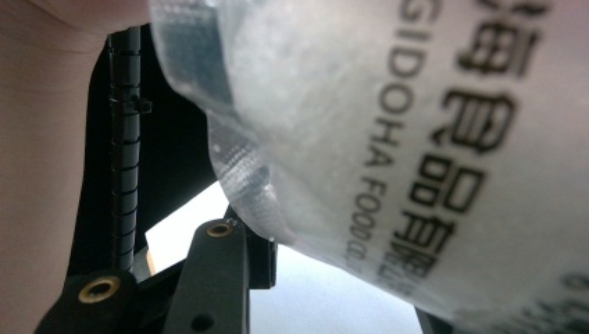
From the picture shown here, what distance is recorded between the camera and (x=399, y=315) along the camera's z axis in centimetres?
21.3

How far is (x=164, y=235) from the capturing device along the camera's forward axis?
1.214ft

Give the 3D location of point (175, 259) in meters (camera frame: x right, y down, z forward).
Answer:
(-0.132, 0.103, 0.335)

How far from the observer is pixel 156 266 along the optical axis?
0.341 metres

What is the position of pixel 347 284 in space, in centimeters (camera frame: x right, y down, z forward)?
(4.4, 9.5, 24.3)

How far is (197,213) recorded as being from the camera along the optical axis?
0.375m

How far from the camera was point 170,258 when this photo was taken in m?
0.341

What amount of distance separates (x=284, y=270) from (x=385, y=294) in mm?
91

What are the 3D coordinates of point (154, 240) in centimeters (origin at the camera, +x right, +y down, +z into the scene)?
(-17.2, 9.1, 37.2)

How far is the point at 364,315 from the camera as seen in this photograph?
0.222 metres

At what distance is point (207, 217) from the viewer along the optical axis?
1.192 feet

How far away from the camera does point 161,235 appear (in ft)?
1.221

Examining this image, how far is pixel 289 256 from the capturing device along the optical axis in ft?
0.925
